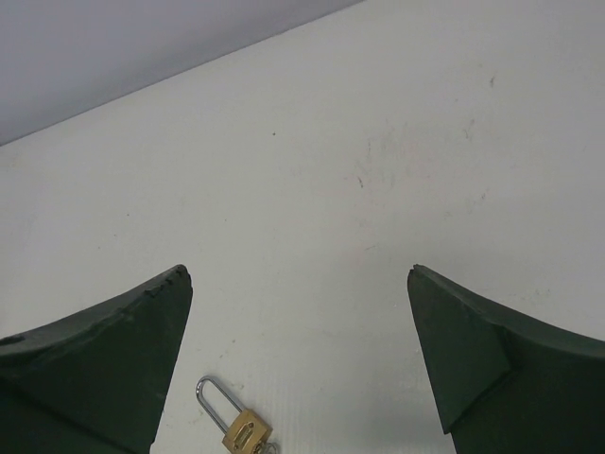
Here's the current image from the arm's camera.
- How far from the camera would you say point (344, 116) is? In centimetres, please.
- 39.1 centimetres, roughly.
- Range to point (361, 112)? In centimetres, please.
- The depth is 38.4 centimetres.
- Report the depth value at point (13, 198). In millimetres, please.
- Maybe 638 millimetres.
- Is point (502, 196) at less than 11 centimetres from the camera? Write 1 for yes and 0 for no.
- 0
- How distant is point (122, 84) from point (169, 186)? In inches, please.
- approx 12.2 inches
